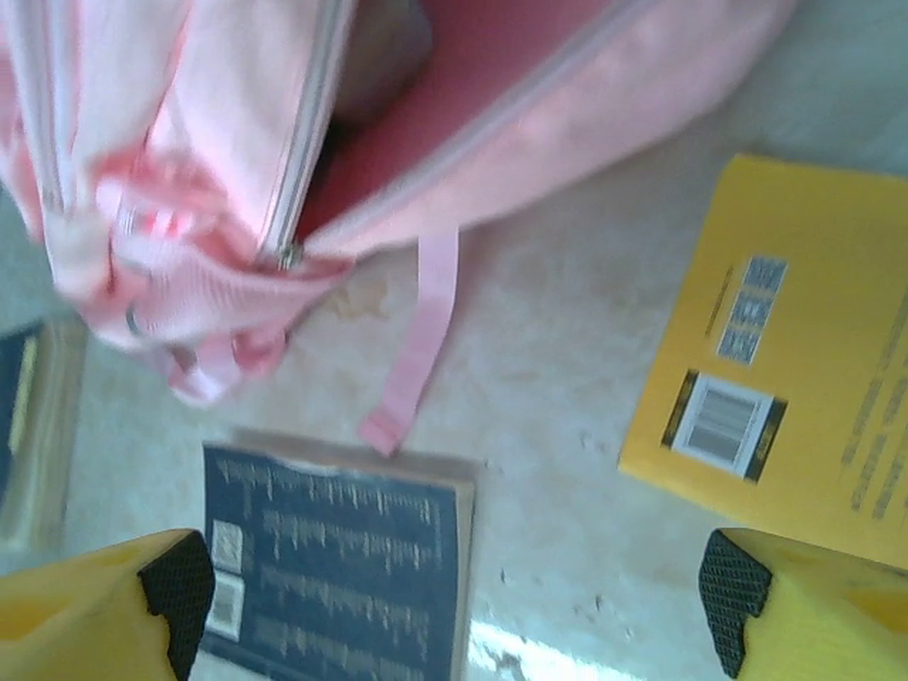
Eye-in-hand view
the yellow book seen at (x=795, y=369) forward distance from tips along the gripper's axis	0.12 m.
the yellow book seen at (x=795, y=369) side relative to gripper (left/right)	Right.
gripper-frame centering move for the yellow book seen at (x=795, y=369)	0.13 m right, then 0.03 m down.
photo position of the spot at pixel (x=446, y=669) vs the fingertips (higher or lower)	Lower.
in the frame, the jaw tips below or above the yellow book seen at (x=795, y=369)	Below.
